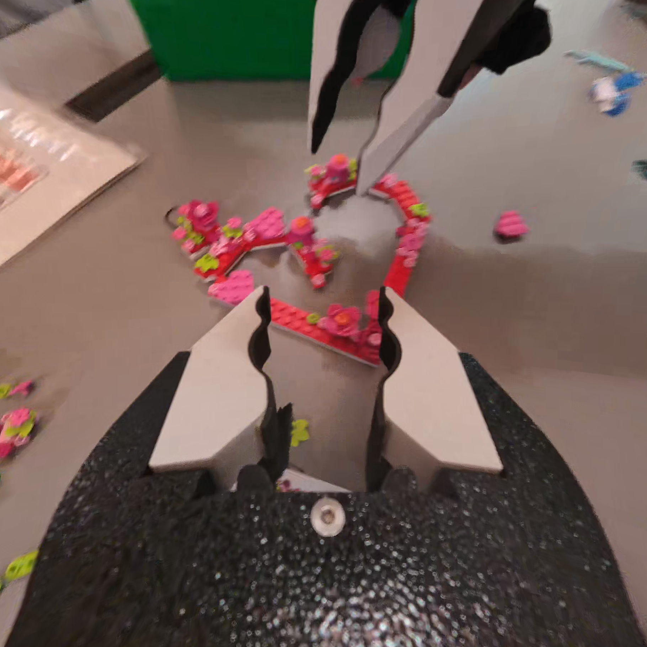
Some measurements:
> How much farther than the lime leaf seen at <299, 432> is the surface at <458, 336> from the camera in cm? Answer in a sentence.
It's 3.3 cm farther away.
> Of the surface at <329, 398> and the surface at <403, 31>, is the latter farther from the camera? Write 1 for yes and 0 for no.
1
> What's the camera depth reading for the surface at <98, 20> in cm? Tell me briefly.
About 34.5 cm from the camera.
